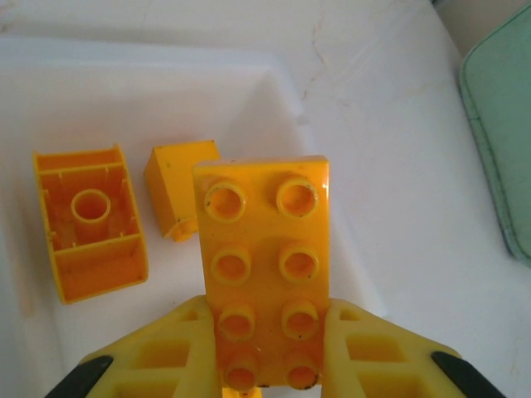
Compared with the jaws, is the mint-green case at (502, 124) on the left or the right?
Right.
Shift the hand to face the yellow-orange eight-stud lego at (264, 249): how much over and up or down?
Left: 0.2 cm; up: 2.7 cm.
How far forward until the jaws are level with the mint-green case at (502, 124)?
25.9 cm.
Tell me how far into the scene the yellow-orange eight-stud lego at (264, 249) sits, measured from the camera.
7.8 cm.
